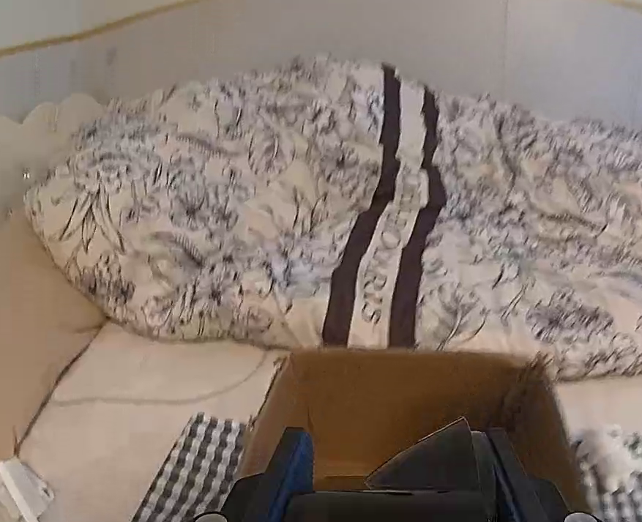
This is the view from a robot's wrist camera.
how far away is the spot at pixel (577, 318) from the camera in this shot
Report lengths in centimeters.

Approximately 51.2 centimeters.

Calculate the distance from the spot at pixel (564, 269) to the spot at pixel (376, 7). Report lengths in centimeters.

Looks like 88.3 centimeters.

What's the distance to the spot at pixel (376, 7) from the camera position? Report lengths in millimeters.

The camera is 1089 millimeters from the spot at pixel (376, 7).

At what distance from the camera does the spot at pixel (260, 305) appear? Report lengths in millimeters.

Around 591 millimeters.

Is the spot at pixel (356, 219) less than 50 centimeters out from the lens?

no

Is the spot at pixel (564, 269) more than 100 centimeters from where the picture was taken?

no

